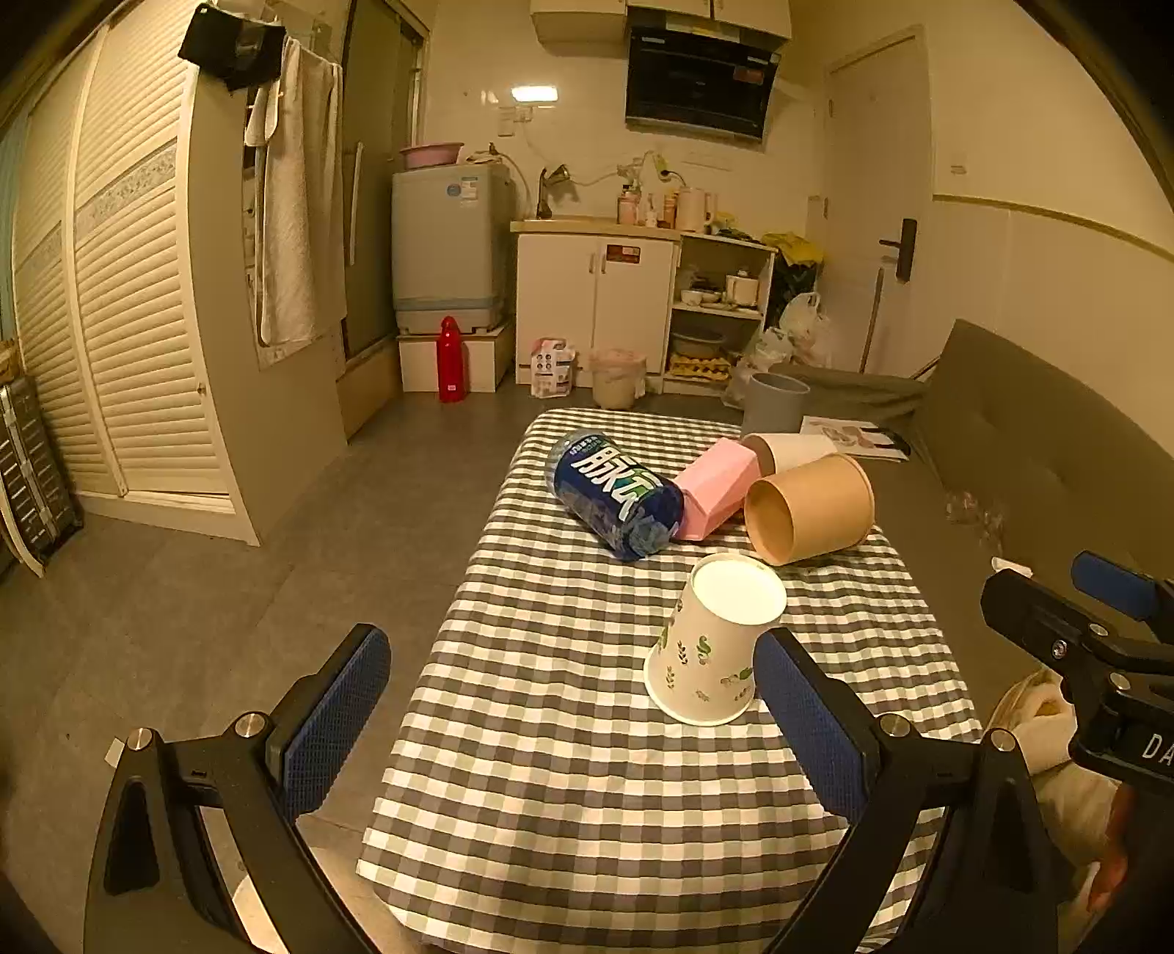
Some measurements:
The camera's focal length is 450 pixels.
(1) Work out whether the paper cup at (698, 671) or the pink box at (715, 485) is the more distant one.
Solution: the pink box
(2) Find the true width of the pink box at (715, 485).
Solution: 5.6 centimeters
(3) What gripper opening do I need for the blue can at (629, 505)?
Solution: 6.2 centimeters
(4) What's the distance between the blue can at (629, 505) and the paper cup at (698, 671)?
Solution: 13.2 centimeters
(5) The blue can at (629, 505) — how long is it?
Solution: 12.1 centimeters
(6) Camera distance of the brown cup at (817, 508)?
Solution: 30.8 centimeters
